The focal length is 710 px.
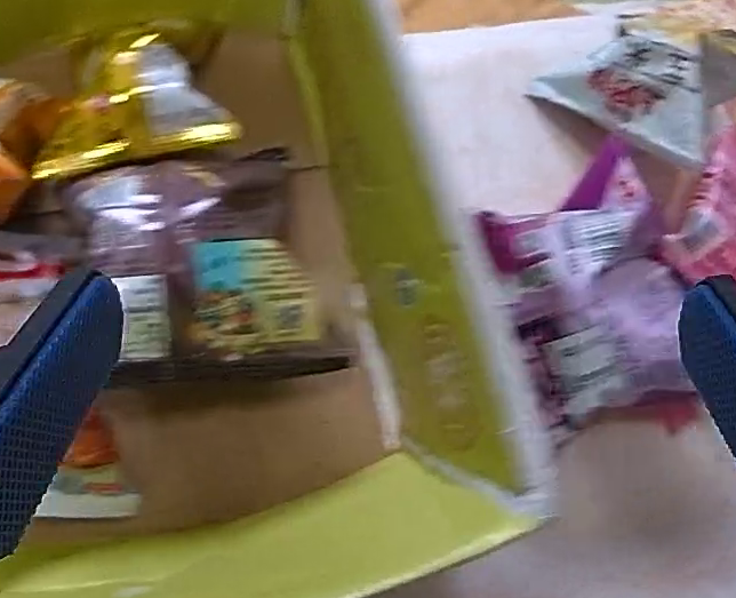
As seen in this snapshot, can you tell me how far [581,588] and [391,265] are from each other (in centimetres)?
17.3

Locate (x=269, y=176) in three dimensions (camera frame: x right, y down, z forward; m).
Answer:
(-0.045, -0.054, 0.313)

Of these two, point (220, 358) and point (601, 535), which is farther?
point (601, 535)

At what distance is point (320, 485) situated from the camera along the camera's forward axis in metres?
0.297

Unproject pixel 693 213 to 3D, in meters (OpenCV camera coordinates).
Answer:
(0.156, -0.034, 0.313)

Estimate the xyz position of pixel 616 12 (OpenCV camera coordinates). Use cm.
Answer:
(26.2, -29.0, 65.8)

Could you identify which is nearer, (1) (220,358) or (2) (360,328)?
(1) (220,358)

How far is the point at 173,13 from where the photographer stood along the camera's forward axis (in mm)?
349

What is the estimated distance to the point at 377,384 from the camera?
31.0 cm

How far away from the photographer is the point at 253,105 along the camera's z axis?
349 millimetres

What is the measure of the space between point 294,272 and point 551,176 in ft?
0.588

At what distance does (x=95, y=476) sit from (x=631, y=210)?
25.2cm

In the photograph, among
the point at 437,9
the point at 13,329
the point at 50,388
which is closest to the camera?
the point at 50,388

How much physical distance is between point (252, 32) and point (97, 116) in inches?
4.54

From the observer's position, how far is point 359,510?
246 mm

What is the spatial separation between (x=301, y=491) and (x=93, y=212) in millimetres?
142

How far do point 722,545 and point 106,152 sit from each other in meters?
0.338

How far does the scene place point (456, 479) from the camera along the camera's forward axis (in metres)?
0.240

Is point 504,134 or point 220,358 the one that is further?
point 504,134

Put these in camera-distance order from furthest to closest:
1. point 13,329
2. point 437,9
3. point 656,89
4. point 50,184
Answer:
point 437,9 > point 656,89 > point 50,184 > point 13,329

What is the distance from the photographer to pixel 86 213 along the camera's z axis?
0.251 metres

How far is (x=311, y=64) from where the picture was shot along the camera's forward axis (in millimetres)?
343

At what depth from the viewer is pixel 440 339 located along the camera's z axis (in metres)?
0.234
